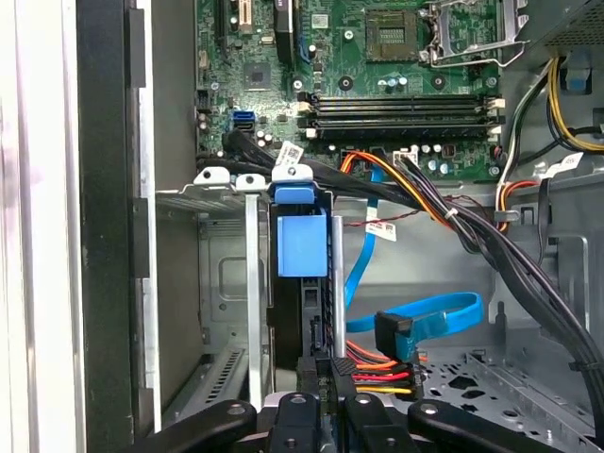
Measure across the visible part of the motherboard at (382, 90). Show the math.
Real size ~ 24.1 cm
Edge pixels: (197, 90), (498, 90)
Size in the image = 498 - 197 = 301 px
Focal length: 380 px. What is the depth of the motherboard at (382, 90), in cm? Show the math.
Distance from the camera = focal length * real size / size in the image = 380 * 24.1 / 301 = 30.4 cm
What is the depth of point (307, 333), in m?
0.164
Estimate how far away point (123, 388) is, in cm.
14.3
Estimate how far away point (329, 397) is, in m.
0.140
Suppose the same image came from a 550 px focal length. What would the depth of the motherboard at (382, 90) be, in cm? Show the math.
Distance from the camera = focal length * real size / size in the image = 550 * 24.1 / 301 = 44.0 cm
